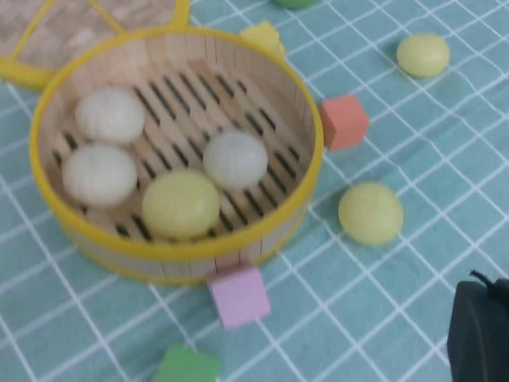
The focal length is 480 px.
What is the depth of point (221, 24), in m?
0.538
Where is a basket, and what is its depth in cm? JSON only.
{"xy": [180, 253], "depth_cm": 32.3}
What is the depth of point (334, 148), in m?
0.463
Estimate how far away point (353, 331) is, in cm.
36.9
